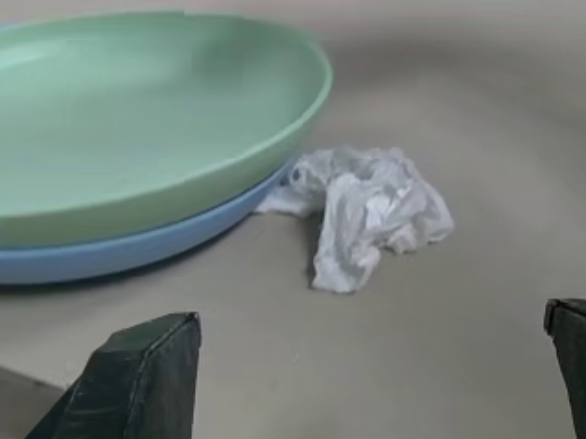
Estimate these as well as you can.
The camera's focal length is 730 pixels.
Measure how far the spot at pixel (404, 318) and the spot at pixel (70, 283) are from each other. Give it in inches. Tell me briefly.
Roughly 4.3 inches.

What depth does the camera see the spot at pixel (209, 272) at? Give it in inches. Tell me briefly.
About 9.8 inches from the camera.

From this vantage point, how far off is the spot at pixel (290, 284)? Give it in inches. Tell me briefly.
Approximately 9.7 inches.

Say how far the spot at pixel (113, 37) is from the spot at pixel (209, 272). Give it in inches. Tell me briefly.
Straight line: 6.9 inches.

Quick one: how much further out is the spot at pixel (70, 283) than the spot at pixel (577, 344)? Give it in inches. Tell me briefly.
About 5.6 inches.

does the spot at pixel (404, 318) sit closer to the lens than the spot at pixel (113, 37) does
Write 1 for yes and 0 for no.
1

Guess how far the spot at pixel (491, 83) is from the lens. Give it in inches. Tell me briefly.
15.8 inches.

